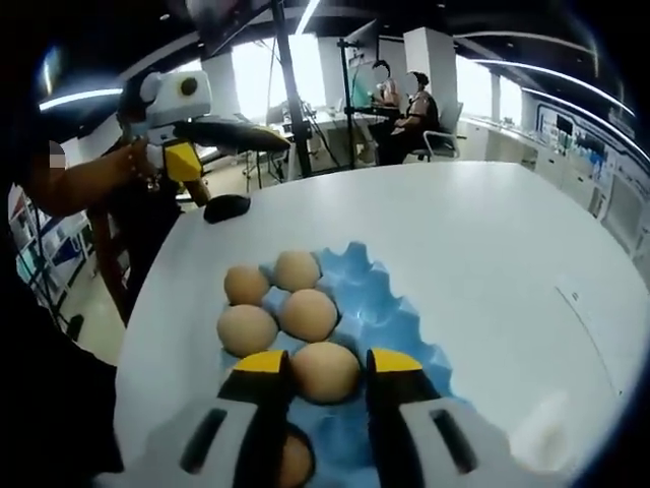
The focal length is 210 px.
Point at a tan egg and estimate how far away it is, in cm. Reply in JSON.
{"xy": [308, 314], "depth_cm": 13.6}
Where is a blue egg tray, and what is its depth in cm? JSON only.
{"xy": [376, 319], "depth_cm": 15.4}
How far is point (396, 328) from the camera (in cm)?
14.4
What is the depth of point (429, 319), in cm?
17.3
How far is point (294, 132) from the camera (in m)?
0.57
